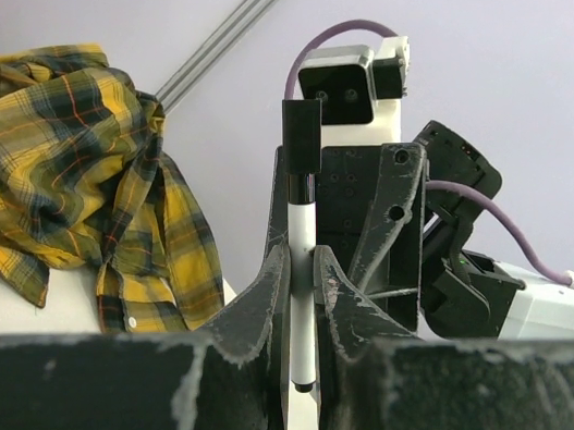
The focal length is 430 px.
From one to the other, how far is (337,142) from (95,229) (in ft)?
1.183

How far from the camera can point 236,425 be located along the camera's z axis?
0.055 meters

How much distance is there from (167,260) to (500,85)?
60.0 centimetres

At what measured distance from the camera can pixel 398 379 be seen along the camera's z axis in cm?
3.4

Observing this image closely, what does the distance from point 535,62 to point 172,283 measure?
666 mm

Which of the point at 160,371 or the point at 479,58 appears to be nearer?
the point at 160,371

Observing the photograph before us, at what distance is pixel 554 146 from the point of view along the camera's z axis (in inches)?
25.74

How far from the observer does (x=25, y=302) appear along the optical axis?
39.9 cm

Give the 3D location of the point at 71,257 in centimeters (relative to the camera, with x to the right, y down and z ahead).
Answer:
(-22.1, 4.3, 44.8)

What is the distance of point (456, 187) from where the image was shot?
282mm

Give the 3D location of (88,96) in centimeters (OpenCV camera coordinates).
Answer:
(-20.5, -12.3, 44.4)

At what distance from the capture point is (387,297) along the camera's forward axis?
0.688ft

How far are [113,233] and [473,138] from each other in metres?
0.568

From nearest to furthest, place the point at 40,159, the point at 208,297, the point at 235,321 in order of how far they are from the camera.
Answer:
the point at 235,321
the point at 40,159
the point at 208,297

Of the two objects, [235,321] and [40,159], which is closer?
[235,321]

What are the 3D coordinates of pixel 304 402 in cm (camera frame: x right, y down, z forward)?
(2.7, 28.6, 65.6)

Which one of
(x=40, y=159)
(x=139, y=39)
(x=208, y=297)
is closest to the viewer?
(x=40, y=159)

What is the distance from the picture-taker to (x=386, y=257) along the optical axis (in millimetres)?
212

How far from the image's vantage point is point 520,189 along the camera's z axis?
669 mm

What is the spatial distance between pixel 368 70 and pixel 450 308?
17.2 cm

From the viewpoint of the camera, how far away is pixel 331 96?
243 mm

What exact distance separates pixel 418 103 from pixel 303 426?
548 mm

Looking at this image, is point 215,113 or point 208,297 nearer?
point 208,297
